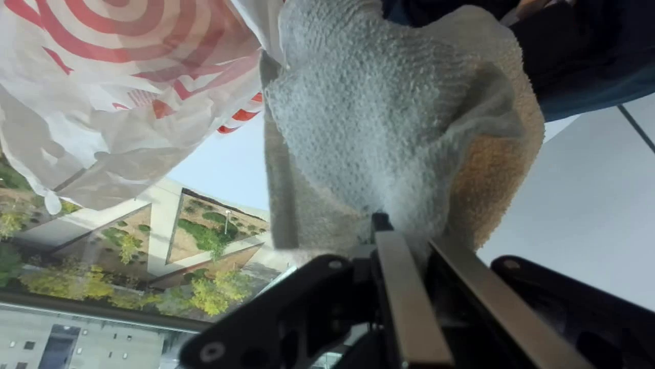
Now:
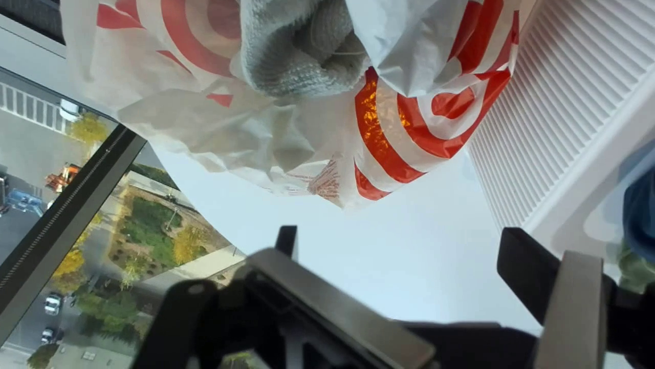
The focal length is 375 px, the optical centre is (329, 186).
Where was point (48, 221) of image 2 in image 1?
out of view
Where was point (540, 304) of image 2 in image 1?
on the gripper
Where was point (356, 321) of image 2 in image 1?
on the gripper
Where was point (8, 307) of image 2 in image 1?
out of view
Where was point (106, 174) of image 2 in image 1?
out of view
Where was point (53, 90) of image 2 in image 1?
out of view
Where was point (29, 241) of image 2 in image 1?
out of view
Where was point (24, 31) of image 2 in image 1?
out of view
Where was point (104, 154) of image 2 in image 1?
out of view
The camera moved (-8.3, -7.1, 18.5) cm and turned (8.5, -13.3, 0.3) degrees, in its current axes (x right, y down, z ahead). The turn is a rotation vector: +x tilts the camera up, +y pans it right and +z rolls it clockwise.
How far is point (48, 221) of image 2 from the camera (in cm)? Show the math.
In image 1: out of view, so can't triangulate
Depth by eye ≈ 92.4 cm
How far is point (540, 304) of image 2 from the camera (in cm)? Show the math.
In image 1: it moves with the camera, so can't triangulate
Depth by eye ≈ 13.2 cm
